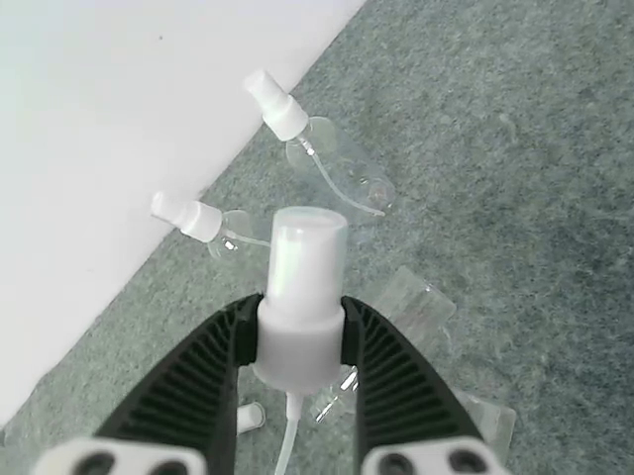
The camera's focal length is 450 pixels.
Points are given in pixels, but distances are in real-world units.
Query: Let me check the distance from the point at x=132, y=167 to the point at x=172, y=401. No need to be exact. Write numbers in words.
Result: Thirty-six centimetres.
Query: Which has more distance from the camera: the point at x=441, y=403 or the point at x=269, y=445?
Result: The point at x=269, y=445.
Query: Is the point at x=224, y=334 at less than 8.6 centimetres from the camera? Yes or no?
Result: No.
